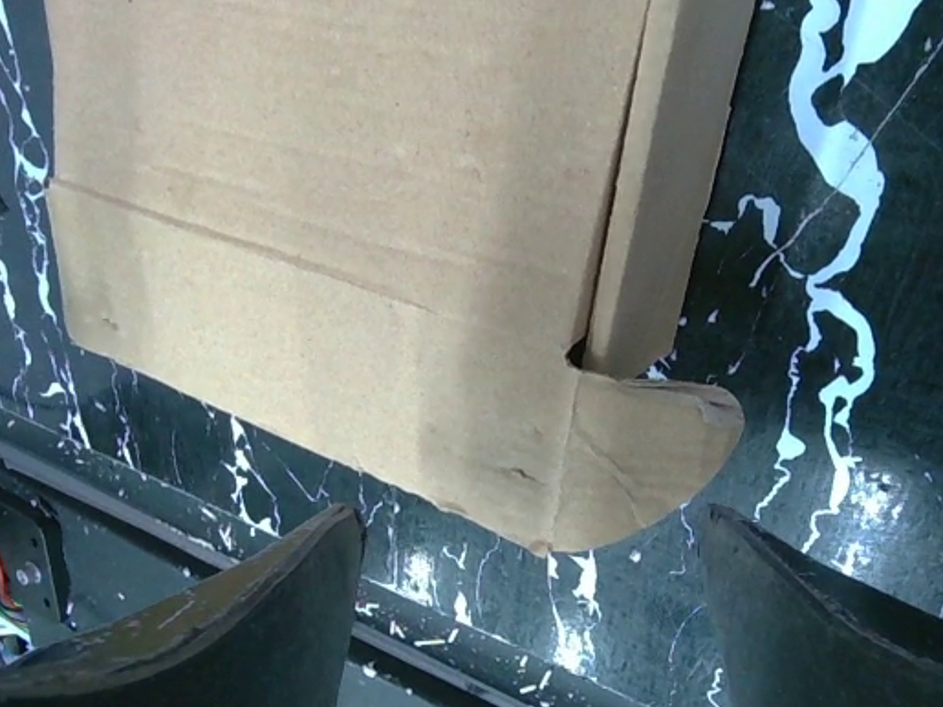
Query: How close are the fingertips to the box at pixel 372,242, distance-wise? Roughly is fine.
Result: roughly 72 millimeters
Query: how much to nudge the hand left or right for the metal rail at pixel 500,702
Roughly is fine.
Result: 15 millimeters left
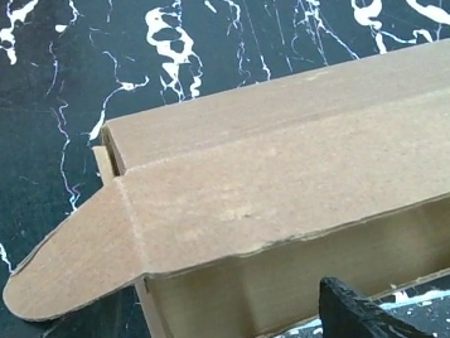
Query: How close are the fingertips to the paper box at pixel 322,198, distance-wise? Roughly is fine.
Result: roughly 58 millimeters
